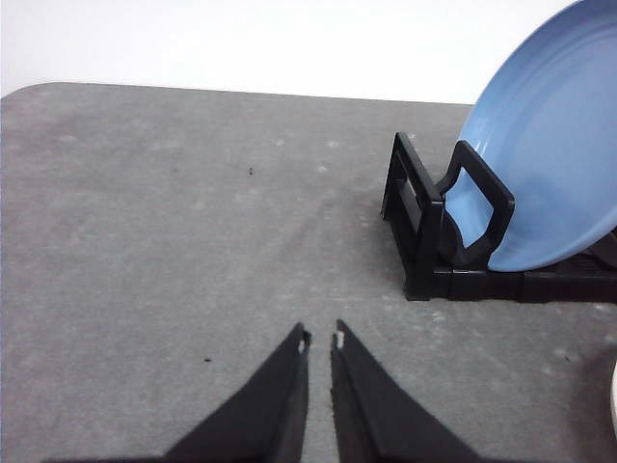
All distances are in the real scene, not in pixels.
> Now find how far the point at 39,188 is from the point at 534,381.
approx. 43.2 centimeters
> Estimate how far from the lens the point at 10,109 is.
approx. 57.5 centimeters
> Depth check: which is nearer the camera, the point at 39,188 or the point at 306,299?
the point at 306,299
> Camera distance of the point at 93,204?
approx. 39.0 centimeters
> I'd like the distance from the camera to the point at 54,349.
approx. 25.4 centimeters
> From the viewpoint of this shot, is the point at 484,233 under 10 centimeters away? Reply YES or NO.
NO
